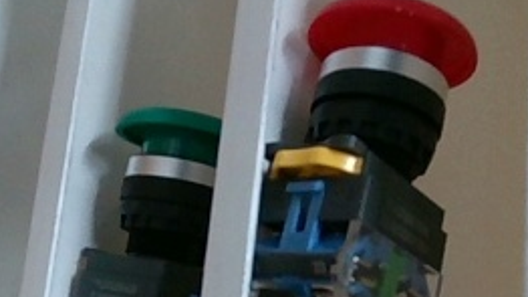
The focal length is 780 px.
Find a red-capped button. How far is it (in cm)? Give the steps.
Pixel: (396, 21)
Edge pixels: (318, 17), (475, 51)
Span in pixels = √((475 − 318)² + (51 − 17)²) = 161 px
True span ≈ 3.3 cm
Distance from the camera = focal length × true span ÷ span in pixels = 780 × 3.3 ÷ 161 = 16.0 cm
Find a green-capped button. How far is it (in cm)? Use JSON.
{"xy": [172, 132], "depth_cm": 19.7}
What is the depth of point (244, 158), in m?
0.151
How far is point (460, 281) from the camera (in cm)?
19.9
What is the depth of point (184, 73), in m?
0.227
